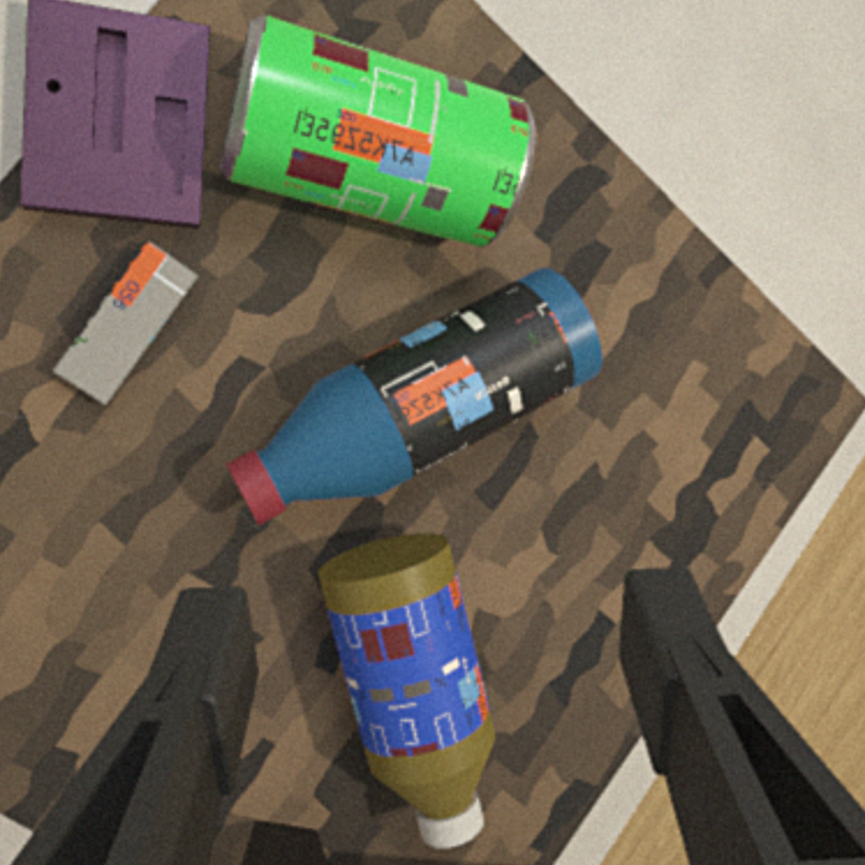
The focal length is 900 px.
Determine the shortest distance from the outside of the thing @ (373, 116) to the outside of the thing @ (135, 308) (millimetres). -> 41 mm
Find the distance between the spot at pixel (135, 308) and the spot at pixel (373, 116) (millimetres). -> 128 mm
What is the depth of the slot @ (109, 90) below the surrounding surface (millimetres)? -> 8 mm
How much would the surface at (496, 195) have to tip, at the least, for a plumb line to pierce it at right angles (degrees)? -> 31 deg
